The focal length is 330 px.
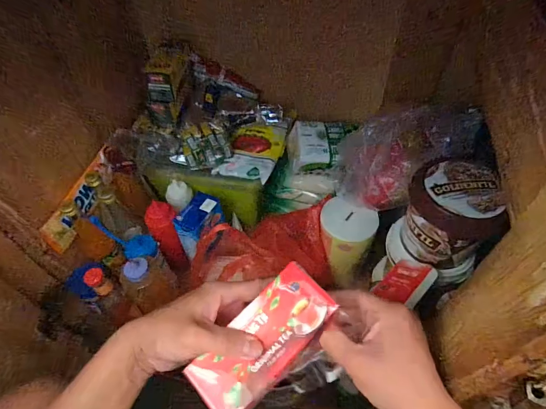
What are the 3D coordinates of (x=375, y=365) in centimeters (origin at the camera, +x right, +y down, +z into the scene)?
(8.9, 14.1, 29.1)

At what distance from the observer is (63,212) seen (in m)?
0.604

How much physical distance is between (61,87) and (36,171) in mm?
154

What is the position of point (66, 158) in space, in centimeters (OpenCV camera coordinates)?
(-38.0, -8.5, 61.4)

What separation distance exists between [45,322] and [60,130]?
340 millimetres

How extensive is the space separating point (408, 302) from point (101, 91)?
0.654 metres

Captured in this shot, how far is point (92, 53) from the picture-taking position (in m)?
0.619

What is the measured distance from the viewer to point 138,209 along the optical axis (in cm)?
73.5

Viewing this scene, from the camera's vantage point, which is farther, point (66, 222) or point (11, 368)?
point (66, 222)

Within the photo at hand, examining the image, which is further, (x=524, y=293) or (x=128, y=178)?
(x=128, y=178)

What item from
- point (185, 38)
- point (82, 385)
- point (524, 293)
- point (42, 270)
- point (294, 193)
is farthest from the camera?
point (294, 193)

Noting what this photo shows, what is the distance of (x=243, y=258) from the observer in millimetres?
537

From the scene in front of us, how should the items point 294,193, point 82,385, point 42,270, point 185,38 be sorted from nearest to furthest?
1. point 82,385
2. point 42,270
3. point 185,38
4. point 294,193

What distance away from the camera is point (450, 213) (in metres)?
0.432

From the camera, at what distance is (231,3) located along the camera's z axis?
702 mm

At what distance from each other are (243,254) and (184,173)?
1.080 ft

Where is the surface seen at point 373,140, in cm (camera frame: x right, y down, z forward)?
(19.1, -12.2, 63.4)

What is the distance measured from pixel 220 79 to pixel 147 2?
0.656ft

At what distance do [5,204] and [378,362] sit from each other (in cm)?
57.3

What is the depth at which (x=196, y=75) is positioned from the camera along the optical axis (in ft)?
2.440

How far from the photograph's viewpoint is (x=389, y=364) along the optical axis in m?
0.289

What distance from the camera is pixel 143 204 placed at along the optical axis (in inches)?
29.09

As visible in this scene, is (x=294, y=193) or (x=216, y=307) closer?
(x=216, y=307)
